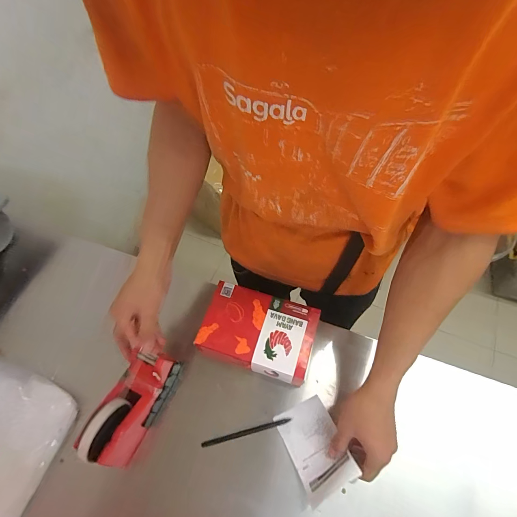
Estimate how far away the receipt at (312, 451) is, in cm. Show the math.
Opposite edges: (290, 408), (336, 492)
Actual size: about 13.6 cm
Apparent size = sqrt((336 - 290)^2 + (492 - 408)^2) = 96 px
Focal length: about 310 px
Distance from the camera = focal length * actual size / apparent size = 310 * 13.6 / 96 = 43.9 cm
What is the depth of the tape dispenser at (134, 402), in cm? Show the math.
Opposite edges: (162, 354), (92, 463)
Actual size: about 18.8 cm
Apparent size = sqrt((162 - 92)^2 + (463 - 354)^2) = 130 px
Distance from the camera = focal length * actual size / apparent size = 310 * 18.8 / 130 = 44.8 cm
